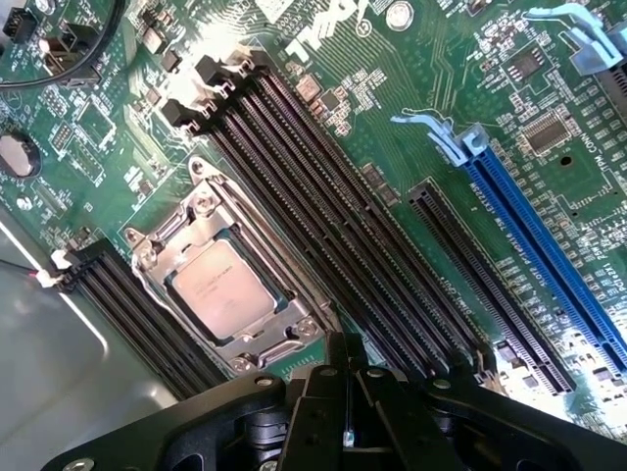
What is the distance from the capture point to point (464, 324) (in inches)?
5.74

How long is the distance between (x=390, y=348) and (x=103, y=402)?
156 mm

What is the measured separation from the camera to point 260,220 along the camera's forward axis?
6.31 inches

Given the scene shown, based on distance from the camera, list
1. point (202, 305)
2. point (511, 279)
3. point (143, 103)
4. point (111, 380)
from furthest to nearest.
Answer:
point (111, 380) → point (202, 305) → point (143, 103) → point (511, 279)

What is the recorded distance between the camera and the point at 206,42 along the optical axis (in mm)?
140

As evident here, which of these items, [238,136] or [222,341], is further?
[222,341]

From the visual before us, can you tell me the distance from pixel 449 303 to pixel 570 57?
0.087 metres

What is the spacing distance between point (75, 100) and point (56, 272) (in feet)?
0.273

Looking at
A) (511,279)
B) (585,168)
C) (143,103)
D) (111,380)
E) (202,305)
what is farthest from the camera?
(111,380)

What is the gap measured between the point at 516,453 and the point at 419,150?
9.1 cm

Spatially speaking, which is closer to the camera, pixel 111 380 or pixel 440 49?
pixel 440 49

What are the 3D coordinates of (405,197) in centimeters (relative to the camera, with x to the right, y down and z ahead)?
(3.3, -1.5, 13.8)

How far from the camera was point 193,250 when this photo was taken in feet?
0.559

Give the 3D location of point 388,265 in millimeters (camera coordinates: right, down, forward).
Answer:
(28, 10, 145)

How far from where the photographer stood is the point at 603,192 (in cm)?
11.8

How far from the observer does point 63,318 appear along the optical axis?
0.685 ft

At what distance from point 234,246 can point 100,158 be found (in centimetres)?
7.8

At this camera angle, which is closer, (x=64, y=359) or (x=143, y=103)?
(x=143, y=103)

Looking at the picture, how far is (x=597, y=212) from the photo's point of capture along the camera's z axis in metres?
0.120

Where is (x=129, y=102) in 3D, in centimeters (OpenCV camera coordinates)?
(-7.7, -5.8, 16.0)

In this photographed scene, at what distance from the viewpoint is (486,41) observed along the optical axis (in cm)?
11.3

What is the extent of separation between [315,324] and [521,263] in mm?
83

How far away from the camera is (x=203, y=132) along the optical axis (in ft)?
0.473
